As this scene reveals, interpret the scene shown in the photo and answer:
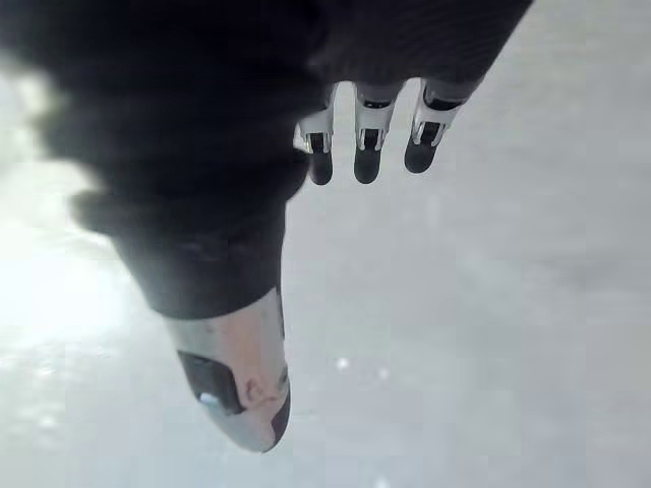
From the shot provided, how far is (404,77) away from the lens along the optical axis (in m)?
0.075

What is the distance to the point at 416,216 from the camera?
0.283 m

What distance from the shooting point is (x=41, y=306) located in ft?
1.214

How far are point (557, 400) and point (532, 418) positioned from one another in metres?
0.019

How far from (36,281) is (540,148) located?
1.863 feet

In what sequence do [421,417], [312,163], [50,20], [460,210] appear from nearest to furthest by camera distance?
[50,20] < [312,163] < [421,417] < [460,210]

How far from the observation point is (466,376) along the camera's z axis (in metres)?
0.209

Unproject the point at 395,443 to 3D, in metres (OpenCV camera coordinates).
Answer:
(0.055, 0.131, 0.211)

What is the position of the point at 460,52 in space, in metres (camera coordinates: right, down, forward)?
(0.032, -0.045, 0.068)

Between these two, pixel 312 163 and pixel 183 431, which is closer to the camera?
pixel 312 163

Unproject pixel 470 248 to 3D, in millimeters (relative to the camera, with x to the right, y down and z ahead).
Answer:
(124, -5, 247)

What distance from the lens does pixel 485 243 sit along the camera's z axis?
24.3 cm

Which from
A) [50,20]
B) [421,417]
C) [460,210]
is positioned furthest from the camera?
[460,210]

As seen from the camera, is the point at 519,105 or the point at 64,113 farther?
the point at 519,105

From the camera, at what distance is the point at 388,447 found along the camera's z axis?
21.2cm

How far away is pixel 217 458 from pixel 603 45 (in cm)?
50.9

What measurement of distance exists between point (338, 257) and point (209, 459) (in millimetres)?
215

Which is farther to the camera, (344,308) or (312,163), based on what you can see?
(344,308)

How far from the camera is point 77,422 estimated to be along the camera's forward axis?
0.315 m

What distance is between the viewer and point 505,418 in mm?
191

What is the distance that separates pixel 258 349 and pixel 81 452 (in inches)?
14.36

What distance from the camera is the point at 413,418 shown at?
0.698 feet

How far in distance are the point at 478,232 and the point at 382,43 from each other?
0.224 m
